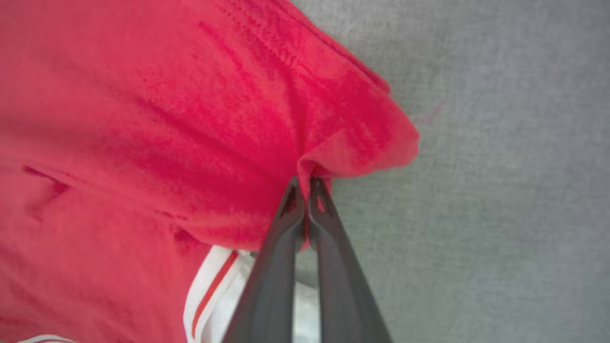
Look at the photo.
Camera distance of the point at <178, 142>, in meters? around 0.122 m
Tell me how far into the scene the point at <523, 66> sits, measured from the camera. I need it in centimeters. around 10.0 cm
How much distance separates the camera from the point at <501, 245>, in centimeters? around 12.1 cm
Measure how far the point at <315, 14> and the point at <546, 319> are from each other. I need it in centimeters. around 21.7 cm
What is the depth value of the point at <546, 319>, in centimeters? around 13.1 cm
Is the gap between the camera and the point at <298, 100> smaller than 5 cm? nope
